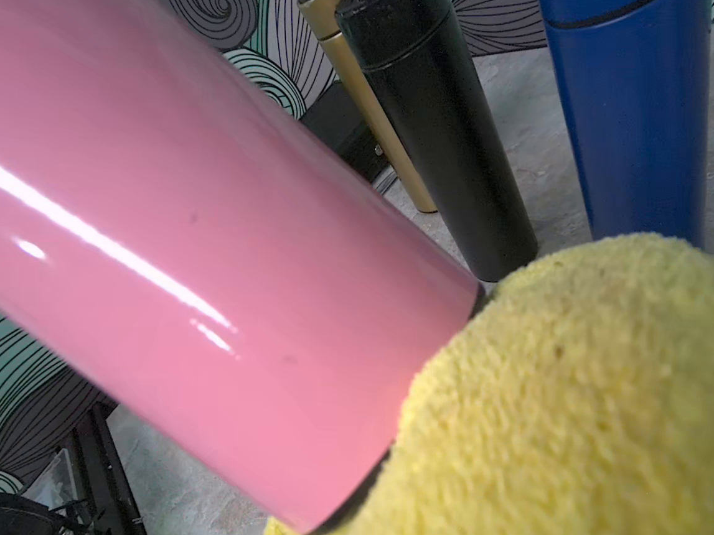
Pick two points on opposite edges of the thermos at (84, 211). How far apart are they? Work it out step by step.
Real size ~ 5.3 cm
Edges: (6, 315), (209, 47)
Apparent size = sqrt((209 - 6)**2 + (315 - 47)**2) = 336 px
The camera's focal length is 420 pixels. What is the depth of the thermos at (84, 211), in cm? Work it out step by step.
Depth = focal length * real size / apparent size = 420 * 5.3 / 336 = 6.6 cm
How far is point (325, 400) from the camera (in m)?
0.063
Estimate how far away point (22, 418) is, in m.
0.568
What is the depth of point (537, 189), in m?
0.417
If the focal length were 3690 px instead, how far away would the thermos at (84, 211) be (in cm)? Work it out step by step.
Depth = focal length * real size / apparent size = 3690 * 5.3 / 336 = 58.2 cm
